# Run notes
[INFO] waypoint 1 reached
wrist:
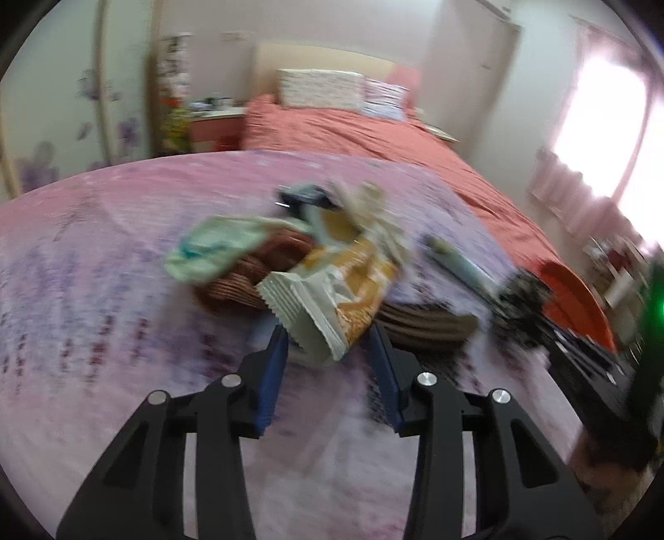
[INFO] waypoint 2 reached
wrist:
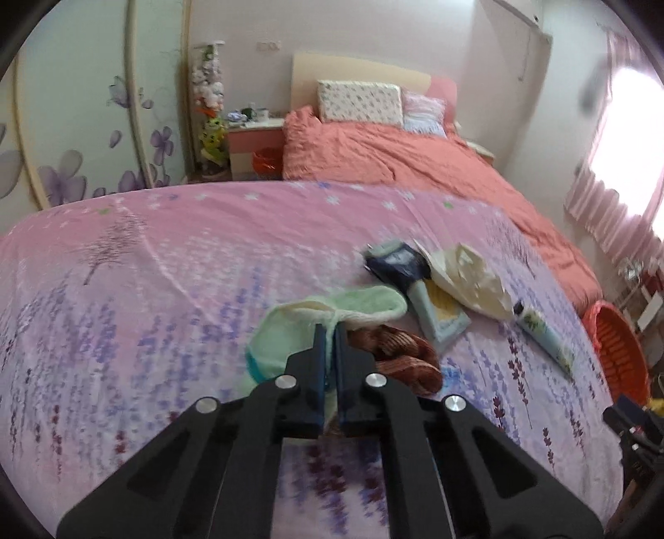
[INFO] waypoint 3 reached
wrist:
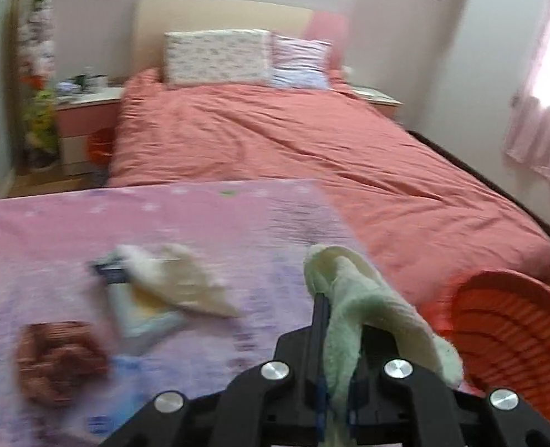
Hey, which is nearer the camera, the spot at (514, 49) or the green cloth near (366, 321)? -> the green cloth near (366, 321)
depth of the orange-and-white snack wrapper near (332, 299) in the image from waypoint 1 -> about 123 mm
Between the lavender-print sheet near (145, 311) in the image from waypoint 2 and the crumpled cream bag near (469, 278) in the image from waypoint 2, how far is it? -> about 292 mm
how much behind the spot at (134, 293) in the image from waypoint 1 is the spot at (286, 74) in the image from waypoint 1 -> about 1319 mm
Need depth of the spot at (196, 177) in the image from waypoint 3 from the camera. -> about 1051 mm
